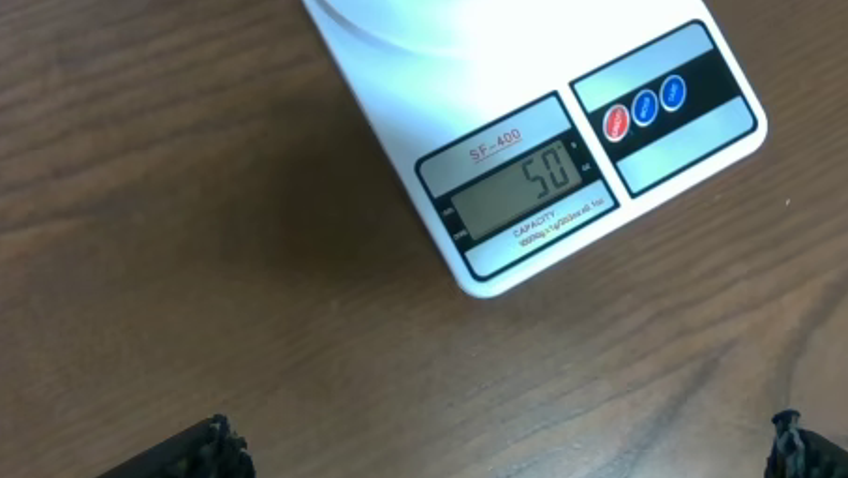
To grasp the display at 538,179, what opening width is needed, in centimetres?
2.0 centimetres.
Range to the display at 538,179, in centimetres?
24.8 centimetres.
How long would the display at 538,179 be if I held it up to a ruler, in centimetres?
5.0 centimetres.
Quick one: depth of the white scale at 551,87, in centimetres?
25.2 centimetres.
